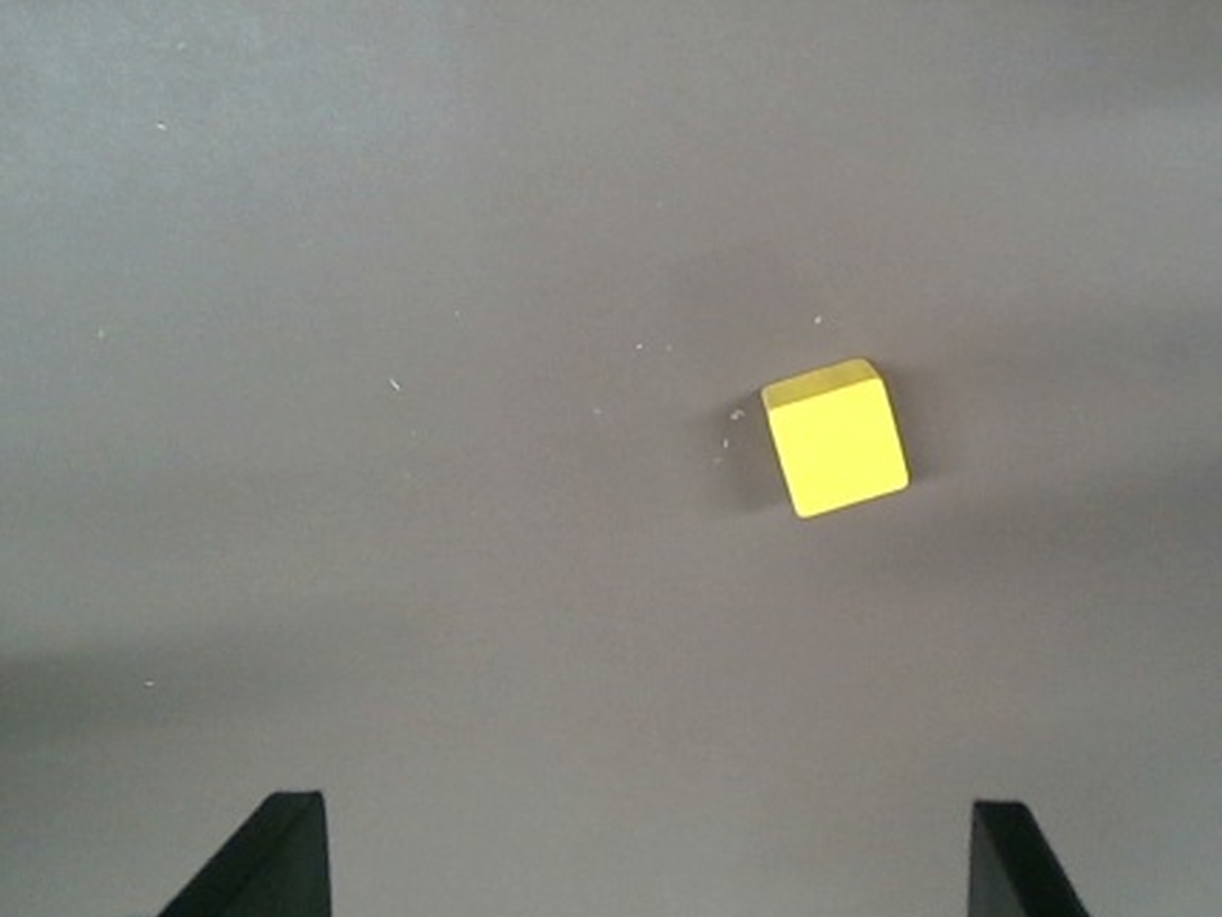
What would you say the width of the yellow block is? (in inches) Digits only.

2.0

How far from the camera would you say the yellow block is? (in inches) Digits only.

17.8

